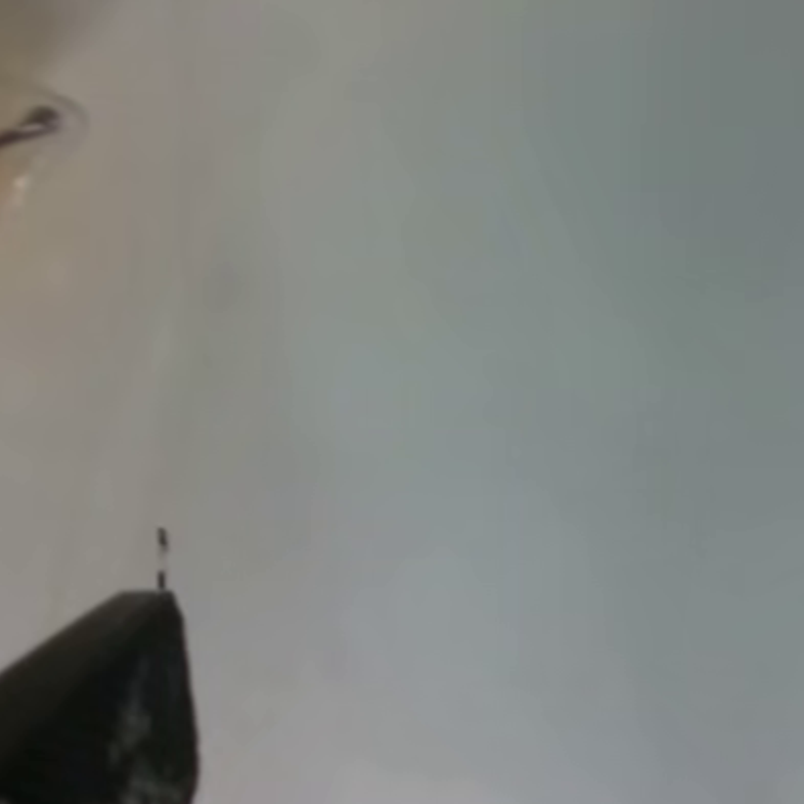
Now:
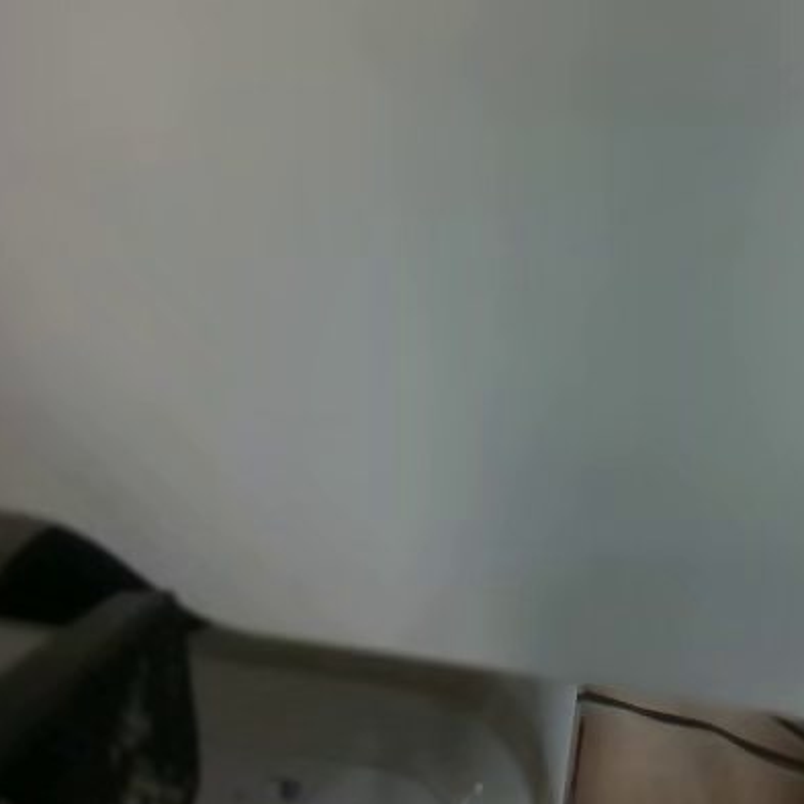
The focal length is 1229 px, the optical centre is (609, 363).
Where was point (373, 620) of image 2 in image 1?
out of view
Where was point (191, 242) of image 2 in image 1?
out of view
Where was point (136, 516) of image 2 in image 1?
out of view
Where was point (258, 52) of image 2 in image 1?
out of view
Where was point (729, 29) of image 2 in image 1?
out of view
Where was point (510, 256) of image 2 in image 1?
out of view
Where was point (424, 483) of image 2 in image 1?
out of view
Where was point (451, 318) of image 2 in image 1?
out of view
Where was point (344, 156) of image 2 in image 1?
out of view
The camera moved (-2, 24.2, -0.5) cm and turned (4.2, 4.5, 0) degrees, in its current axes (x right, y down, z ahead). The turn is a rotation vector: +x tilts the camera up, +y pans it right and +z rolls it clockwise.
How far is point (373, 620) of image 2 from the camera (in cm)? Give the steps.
In image 1: out of view, so can't triangulate
Depth by eye ≈ 31.9 cm
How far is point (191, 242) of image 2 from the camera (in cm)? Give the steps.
In image 1: out of view, so can't triangulate
Depth by eye ≈ 30.6 cm
